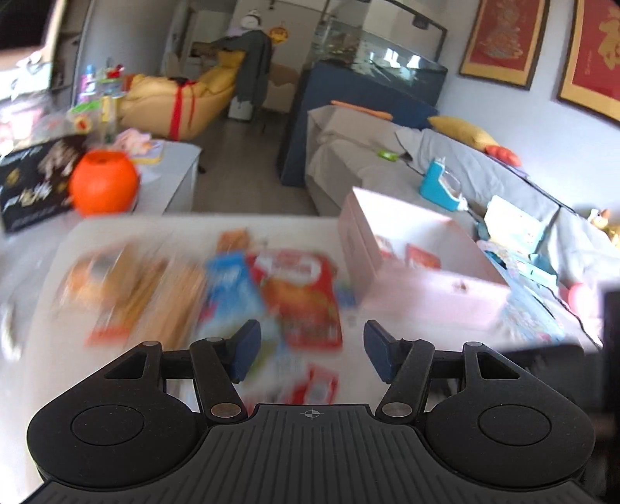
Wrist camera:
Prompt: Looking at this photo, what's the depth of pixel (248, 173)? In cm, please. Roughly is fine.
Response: Looks like 203 centimeters.

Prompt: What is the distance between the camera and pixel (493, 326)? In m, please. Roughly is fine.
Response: 0.34 meters from the camera.

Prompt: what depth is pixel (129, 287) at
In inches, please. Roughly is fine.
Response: Somewhere near 8 inches.

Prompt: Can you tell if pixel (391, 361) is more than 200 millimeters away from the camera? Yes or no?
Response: no

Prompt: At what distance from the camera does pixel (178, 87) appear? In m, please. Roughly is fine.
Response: Estimated at 1.33 meters.

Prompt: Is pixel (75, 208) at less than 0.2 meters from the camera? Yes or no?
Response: no

